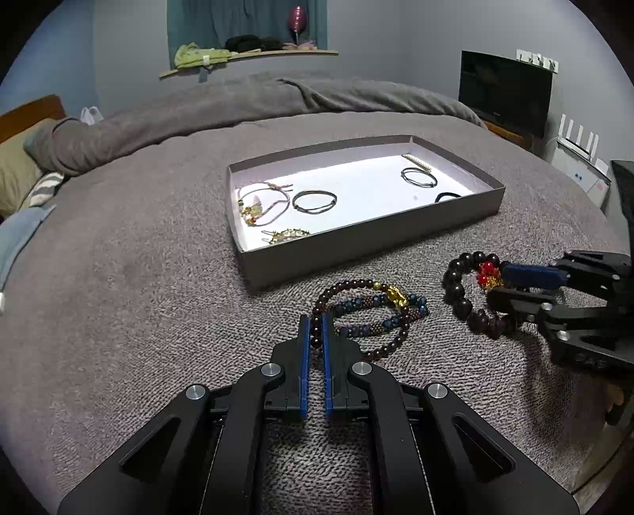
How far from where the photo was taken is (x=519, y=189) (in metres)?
0.285

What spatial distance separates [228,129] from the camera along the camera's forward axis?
55.8cm

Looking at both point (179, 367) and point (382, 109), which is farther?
point (382, 109)

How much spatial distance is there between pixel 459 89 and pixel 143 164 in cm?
191.0

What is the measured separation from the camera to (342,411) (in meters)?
0.064

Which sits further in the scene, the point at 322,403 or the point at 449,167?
the point at 449,167

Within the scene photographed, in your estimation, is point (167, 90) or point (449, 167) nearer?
point (449, 167)

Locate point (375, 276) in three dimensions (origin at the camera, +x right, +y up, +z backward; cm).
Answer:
(4.3, -1.1, -17.6)

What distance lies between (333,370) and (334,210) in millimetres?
188

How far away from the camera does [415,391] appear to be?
0.070m

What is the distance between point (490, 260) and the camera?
0.170 m

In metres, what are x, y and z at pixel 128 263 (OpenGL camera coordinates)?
(-0.198, -0.002, -0.200)

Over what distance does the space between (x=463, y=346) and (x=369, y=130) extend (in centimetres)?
50.2

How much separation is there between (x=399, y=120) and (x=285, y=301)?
64.4 centimetres

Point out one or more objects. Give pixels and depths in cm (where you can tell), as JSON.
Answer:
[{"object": "grey tray", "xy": [357, 245], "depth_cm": 17.7}, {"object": "rolled duvet", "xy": [258, 99], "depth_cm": 59.8}, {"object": "television", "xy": [505, 91]}, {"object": "dark red bead bracelet", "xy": [359, 317]}, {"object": "grey blanket", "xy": [119, 297], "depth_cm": 16.8}]

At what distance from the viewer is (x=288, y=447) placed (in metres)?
0.090

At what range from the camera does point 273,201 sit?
0.868 feet

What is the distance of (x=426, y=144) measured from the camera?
1.053ft
